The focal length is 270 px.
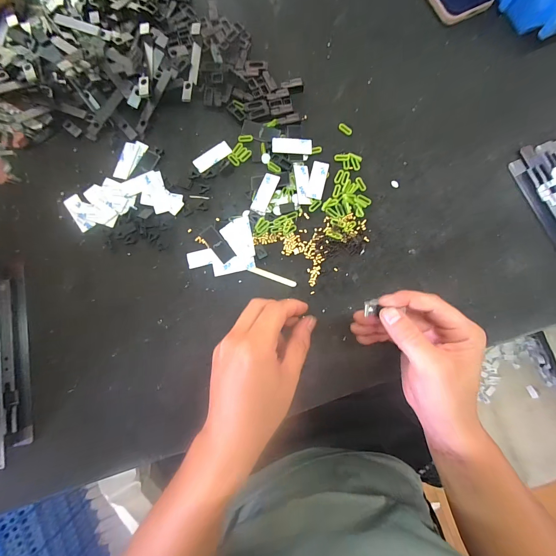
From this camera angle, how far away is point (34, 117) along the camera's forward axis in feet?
1.156

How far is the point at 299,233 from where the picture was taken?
338 mm

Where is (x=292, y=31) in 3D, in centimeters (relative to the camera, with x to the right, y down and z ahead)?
(2.1, -34.7, 37.7)

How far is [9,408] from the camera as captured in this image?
29.7 centimetres

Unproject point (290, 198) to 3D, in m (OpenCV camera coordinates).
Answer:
(0.016, -0.101, 0.343)

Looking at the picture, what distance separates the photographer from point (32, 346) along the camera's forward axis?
32.0cm

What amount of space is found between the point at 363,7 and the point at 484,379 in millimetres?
1166

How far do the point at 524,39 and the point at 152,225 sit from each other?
549 millimetres

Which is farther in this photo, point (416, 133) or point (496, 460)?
point (416, 133)

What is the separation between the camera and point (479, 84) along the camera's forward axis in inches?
14.04

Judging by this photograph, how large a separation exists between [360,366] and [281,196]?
229mm

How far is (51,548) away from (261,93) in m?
0.978

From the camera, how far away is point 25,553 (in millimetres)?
538

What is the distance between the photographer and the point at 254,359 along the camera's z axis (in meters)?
0.220

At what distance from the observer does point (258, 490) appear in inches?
14.00

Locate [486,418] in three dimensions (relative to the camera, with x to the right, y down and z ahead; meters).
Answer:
(0.752, 0.506, 0.968)

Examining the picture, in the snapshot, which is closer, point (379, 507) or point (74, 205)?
point (379, 507)

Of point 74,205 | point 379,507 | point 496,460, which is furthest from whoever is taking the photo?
point 74,205

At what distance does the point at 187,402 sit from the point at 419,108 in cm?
47.3

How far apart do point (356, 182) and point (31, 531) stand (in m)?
0.922

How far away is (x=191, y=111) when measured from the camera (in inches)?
14.05

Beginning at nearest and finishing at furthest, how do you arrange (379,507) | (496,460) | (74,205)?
(496,460), (379,507), (74,205)

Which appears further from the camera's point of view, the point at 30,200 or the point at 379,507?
the point at 30,200
